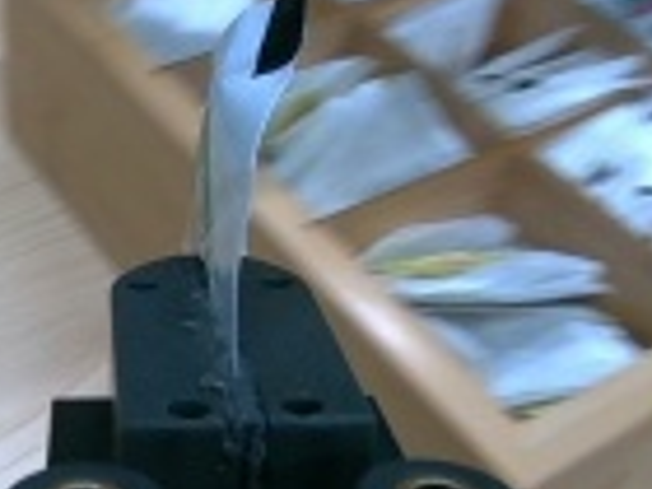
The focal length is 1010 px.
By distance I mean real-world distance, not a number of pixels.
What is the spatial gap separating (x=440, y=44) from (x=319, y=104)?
0.066 meters

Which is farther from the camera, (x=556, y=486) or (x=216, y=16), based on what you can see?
(x=216, y=16)

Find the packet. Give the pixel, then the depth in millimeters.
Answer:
[239,137], 102 millimeters

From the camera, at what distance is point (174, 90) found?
0.277 m

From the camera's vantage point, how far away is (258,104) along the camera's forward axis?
10.2 cm

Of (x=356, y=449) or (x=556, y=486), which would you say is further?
(x=556, y=486)

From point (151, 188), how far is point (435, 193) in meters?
0.078

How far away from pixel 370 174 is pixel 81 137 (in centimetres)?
9.2

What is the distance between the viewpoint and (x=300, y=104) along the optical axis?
0.971ft

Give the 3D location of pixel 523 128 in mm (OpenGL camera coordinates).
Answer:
(51, 30, -293)

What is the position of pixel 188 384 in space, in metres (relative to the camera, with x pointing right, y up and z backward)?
(-0.012, -0.012, -0.089)

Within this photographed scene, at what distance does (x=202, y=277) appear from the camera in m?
0.115

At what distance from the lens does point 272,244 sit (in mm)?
247

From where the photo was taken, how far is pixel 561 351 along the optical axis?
25.4 centimetres

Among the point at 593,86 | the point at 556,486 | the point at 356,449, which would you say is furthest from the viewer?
the point at 593,86

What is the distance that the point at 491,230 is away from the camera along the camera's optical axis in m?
0.284

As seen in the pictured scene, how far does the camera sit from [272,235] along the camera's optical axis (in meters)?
0.247
